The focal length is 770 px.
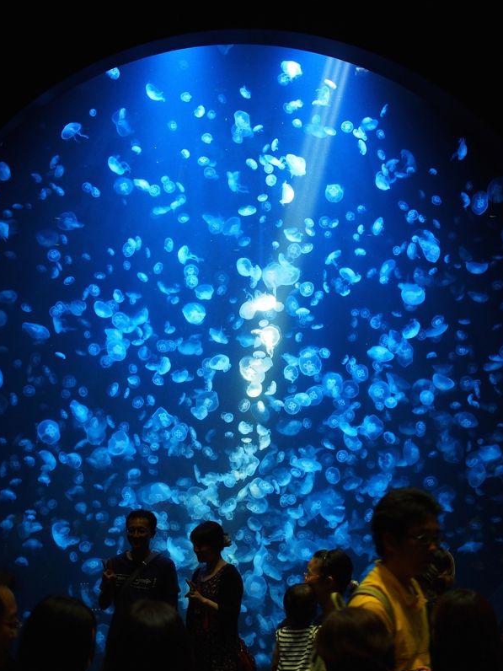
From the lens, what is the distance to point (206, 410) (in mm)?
8467

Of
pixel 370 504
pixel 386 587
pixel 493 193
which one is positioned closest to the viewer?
pixel 386 587

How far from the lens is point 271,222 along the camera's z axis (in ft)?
28.9

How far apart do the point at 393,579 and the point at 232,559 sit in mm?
6352

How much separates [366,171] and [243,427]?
3.28 m

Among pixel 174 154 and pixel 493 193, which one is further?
pixel 174 154

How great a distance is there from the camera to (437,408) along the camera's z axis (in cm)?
820

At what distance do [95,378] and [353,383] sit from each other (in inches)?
111

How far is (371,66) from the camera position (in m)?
4.38

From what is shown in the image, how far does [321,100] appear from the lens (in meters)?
8.88

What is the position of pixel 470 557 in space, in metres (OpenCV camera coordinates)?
(2.17, 2.20, 7.67)

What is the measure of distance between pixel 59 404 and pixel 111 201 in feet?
7.77

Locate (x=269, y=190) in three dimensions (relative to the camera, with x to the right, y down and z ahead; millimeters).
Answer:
(203, -1658, 8845)

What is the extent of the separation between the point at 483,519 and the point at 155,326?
4.07 metres

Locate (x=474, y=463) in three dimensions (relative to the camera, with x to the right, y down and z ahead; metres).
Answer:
(2.30, 1.31, 7.95)

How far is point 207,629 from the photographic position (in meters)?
3.93

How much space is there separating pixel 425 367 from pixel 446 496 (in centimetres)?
137

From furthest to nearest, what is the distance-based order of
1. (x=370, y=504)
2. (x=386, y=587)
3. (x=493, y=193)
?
(x=370, y=504) > (x=493, y=193) > (x=386, y=587)

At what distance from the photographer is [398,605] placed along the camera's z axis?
7.19 ft

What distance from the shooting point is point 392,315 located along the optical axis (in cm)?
862

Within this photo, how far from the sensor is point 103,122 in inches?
336

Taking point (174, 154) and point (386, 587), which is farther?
point (174, 154)
